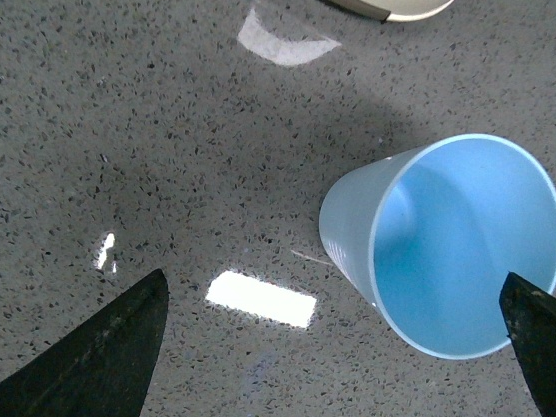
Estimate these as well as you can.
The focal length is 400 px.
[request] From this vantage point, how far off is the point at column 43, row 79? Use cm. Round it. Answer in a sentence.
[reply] It's roughly 17 centimeters from the lens.
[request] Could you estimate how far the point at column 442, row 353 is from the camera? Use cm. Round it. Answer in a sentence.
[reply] I'd estimate 13 centimeters.
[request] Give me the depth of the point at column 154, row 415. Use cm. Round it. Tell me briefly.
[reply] Around 19 centimeters.
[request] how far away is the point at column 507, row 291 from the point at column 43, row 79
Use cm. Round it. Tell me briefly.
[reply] Straight line: 19 centimeters.
